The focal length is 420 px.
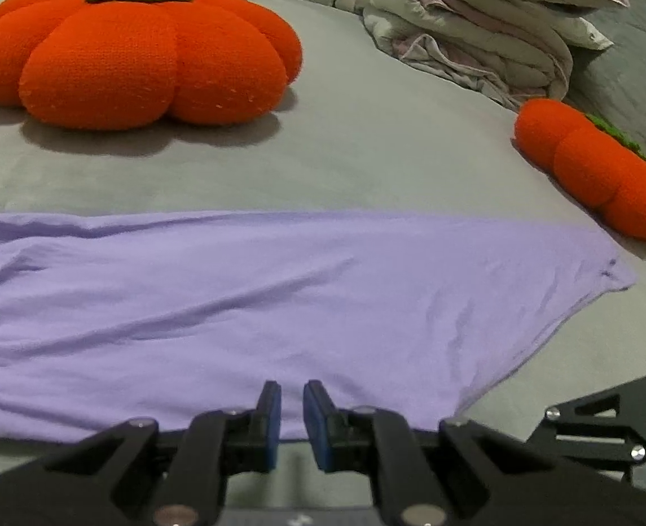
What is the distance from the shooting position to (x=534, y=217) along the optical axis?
48.9 cm

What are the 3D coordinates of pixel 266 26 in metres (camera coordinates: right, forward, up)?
(-0.056, 0.388, 0.249)

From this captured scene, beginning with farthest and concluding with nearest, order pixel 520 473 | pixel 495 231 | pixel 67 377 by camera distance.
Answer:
pixel 495 231 → pixel 67 377 → pixel 520 473

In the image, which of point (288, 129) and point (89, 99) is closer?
point (89, 99)

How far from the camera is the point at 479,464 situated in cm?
7.0

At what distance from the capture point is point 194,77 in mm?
310

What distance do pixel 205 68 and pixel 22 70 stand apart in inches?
6.38

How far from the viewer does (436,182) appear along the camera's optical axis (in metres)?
0.450

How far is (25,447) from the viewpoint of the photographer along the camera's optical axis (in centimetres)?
13.7

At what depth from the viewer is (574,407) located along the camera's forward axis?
177mm

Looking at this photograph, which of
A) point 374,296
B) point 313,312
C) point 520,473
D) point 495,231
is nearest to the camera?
point 520,473

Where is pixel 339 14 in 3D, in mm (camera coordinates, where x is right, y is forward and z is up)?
(60, 1130, 763)

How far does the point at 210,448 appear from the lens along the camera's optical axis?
0.262 feet

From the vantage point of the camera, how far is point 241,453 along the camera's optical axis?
9.0 cm

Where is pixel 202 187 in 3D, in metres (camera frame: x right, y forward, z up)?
(-0.090, 0.303, 0.057)

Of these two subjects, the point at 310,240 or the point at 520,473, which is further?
the point at 310,240

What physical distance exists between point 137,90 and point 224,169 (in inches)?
3.84

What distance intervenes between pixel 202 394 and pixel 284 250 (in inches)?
4.67

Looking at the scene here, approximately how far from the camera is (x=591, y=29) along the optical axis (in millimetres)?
865

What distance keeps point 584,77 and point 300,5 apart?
2.733 feet

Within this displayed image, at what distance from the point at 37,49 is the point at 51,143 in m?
0.084

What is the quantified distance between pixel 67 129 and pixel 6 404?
25.5cm
